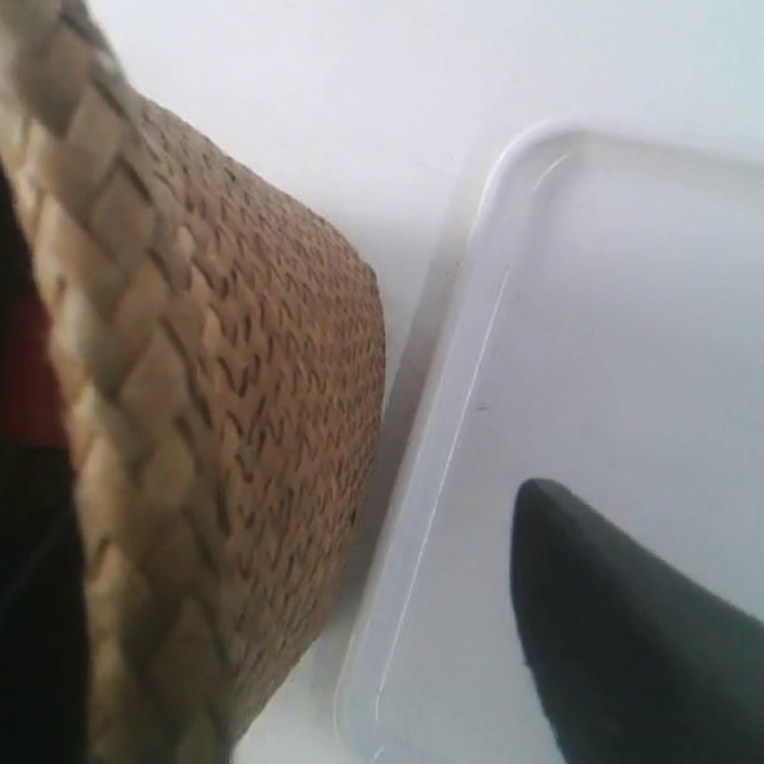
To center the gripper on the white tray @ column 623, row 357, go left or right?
Right
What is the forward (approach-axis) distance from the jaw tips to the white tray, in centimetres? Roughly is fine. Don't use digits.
Sixteen centimetres
